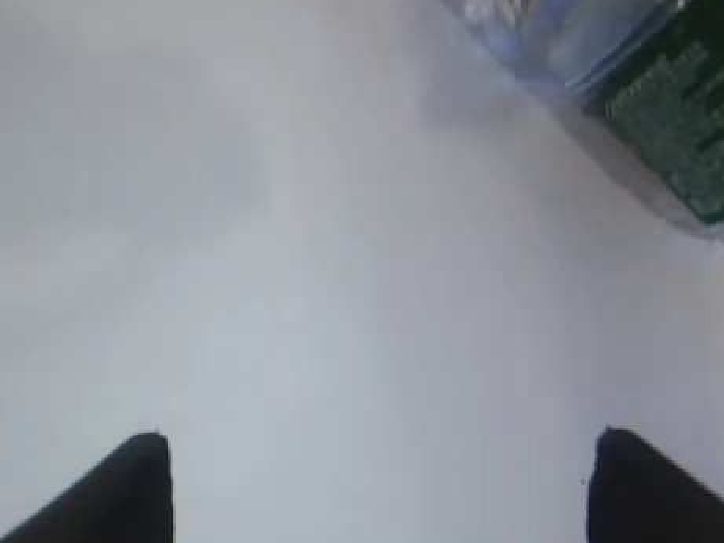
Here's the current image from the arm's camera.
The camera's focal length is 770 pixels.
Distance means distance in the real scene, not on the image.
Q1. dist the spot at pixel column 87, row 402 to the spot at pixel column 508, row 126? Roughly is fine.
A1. 0.17 m

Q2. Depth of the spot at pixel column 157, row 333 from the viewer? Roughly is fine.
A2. 0.26 m

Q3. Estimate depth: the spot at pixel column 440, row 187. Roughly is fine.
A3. 0.25 m

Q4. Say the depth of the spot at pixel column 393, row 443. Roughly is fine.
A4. 0.27 m

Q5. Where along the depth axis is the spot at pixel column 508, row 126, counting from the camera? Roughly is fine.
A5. 0.25 m

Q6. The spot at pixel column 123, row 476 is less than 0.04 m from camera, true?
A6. No

